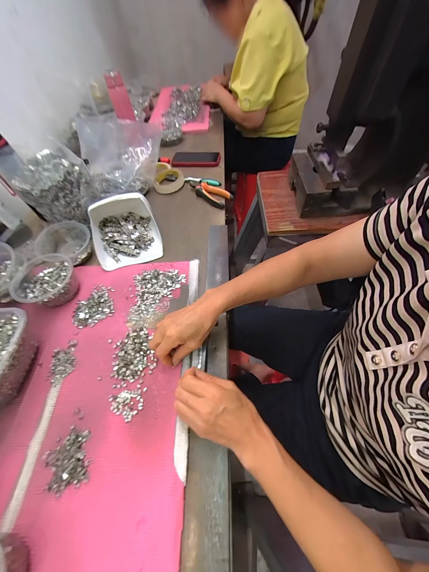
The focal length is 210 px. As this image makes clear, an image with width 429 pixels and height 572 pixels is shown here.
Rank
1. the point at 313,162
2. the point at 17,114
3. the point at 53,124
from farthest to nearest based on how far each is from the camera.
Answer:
the point at 53,124, the point at 17,114, the point at 313,162

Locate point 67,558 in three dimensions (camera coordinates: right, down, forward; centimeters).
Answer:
(-17.6, 32.5, 25.6)

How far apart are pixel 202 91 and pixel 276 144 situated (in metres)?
0.469

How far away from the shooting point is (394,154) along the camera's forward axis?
0.503 metres

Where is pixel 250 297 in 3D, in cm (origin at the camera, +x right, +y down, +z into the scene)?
(6.4, 2.0, 37.8)

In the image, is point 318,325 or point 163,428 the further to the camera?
point 318,325

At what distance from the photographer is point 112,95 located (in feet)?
2.425

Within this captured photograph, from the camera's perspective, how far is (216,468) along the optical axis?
0.993 feet

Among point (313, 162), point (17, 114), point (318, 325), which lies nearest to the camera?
point (318, 325)

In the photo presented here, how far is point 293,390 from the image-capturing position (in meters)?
0.507

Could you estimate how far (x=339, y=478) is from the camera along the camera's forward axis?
386 millimetres

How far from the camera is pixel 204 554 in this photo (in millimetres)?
259

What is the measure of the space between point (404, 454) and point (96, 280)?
0.562 metres

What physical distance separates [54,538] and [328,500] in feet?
1.107

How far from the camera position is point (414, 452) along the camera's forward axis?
205 millimetres

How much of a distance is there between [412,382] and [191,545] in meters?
0.321

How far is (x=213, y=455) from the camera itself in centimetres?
30.9

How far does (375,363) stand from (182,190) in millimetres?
654

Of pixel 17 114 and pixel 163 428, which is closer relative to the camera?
pixel 163 428

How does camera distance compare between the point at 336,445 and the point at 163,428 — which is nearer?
the point at 163,428

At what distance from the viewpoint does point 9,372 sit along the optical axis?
340 millimetres

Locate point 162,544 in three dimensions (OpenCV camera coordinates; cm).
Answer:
(-6.3, 31.3, 26.0)

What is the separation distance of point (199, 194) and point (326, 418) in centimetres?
62.4
